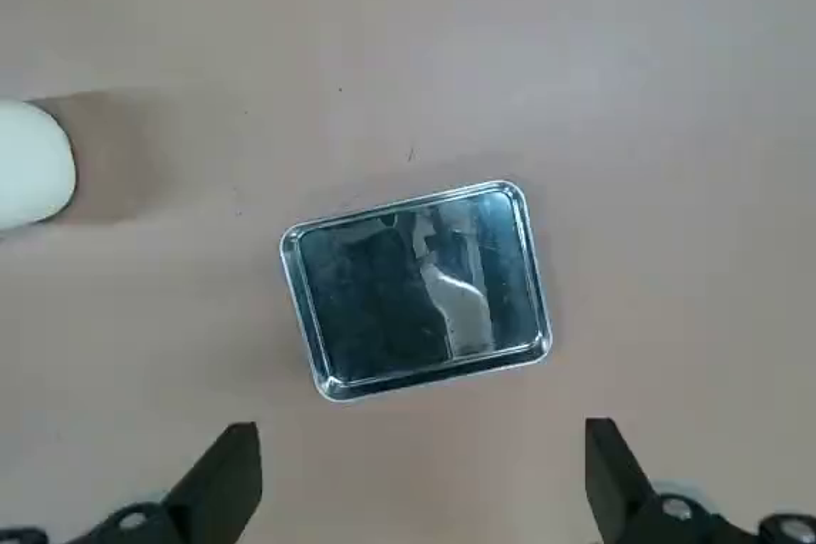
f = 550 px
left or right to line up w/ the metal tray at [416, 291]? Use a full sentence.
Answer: Relative to the gripper, the metal tray is on the left.
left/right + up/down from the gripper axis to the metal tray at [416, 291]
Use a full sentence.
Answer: In the gripper's own frame, pointing the fingers straight at the metal tray at [416, 291] calls for a shift of 38 millimetres left and 63 millimetres down.
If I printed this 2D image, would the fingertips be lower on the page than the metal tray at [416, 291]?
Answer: Yes.
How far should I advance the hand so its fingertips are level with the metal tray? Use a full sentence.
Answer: The axial distance from the jaws to the metal tray is 441 millimetres.
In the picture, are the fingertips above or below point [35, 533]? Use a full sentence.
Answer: The fingertips appear above point [35, 533] in the picture.
